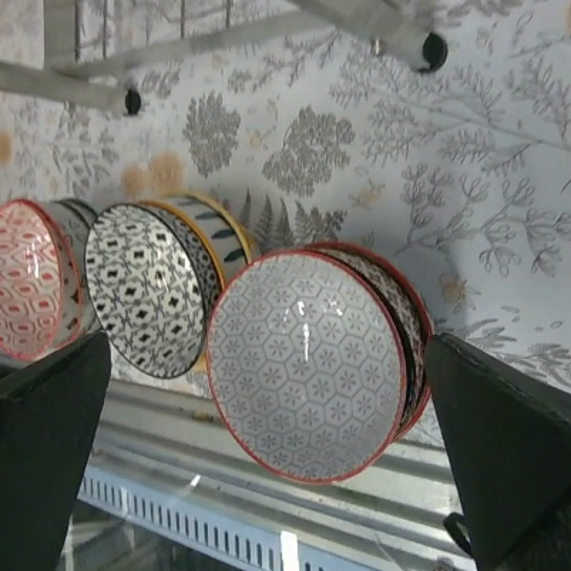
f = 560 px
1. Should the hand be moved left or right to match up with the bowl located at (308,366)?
right
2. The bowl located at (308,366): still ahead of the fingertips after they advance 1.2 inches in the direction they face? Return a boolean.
true
